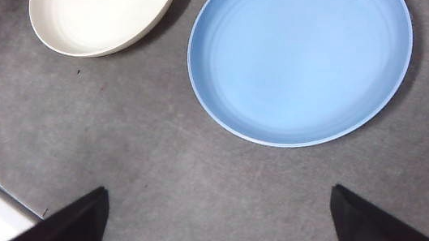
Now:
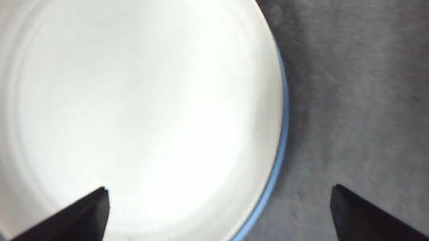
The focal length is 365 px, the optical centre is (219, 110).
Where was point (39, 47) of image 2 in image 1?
out of view
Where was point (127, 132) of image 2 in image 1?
[279, 62]
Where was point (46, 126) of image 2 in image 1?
[225, 43]
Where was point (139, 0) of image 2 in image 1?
out of view
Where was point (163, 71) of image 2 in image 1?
[317, 31]
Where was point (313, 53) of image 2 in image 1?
[426, 48]
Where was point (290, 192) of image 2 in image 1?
[383, 127]
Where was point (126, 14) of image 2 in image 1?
out of view
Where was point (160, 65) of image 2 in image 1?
[316, 27]
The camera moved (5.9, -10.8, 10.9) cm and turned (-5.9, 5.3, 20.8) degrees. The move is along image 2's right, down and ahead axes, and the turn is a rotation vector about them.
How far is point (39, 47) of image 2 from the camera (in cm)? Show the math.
Same point in image 1: out of view, so can't triangulate
Estimated depth ≈ 25.7 cm
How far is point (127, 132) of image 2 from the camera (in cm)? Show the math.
Same point in image 1: (279, 62)
Lens distortion: small
With the camera's turn undone = (279, 62) rotated by (5.9, -5.3, -20.8) degrees = (218, 12)
Shift in y = 12 − 132 = -120 px
Pixels from centre = 12 − 110 = -98 px
Depth = (focal length × move down − pixels from centre × move ahead) / shift = (365 × (-10.8) − (-98) × 10.9) / (-120) = (-3942 − (-1068.2)) / (-120) = -2873.8 / (-120) = 23.9 cm
